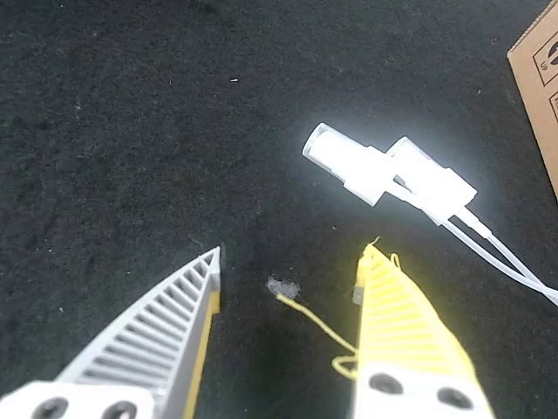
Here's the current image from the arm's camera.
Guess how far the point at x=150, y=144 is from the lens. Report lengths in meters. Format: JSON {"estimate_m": 0.179}
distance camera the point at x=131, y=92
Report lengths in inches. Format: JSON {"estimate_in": 7.4}
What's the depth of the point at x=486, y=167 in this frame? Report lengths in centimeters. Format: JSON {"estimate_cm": 21.1}
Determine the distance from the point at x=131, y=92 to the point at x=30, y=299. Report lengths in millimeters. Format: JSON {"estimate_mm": 100}
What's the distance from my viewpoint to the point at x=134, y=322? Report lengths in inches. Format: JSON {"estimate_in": 3.8}
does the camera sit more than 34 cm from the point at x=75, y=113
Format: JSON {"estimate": false}
